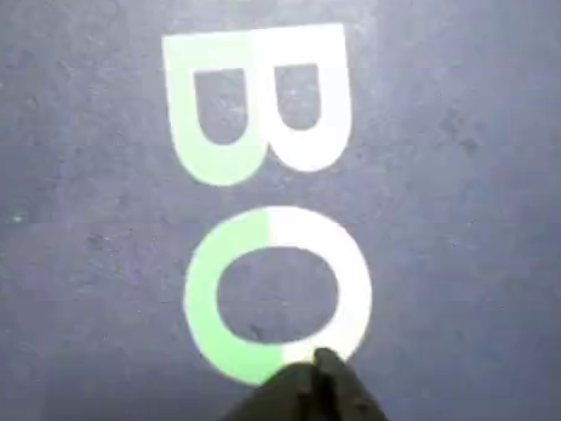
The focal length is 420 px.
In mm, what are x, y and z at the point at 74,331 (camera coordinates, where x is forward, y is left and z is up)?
(90, 45, -26)

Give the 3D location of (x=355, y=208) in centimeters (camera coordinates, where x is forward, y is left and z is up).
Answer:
(9.8, -1.7, 0.1)

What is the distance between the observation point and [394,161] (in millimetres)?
98

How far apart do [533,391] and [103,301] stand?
0.102 m

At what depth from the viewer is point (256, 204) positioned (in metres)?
0.095

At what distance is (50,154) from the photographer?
0.287ft

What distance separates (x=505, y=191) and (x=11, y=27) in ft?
0.381

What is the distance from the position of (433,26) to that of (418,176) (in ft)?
0.114

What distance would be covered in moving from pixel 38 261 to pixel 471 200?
3.86 inches

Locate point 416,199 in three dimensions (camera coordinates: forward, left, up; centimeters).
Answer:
(9.9, -3.1, 0.3)

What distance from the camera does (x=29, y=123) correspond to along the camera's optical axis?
0.284 ft

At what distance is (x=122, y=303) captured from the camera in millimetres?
91

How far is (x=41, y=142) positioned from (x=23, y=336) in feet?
0.137

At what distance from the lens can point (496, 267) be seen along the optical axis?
0.337 ft

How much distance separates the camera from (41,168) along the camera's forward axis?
0.087m

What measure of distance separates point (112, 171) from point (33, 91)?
0.024 meters

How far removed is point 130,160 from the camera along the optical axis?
0.295 ft

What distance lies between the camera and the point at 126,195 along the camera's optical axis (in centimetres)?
9.0
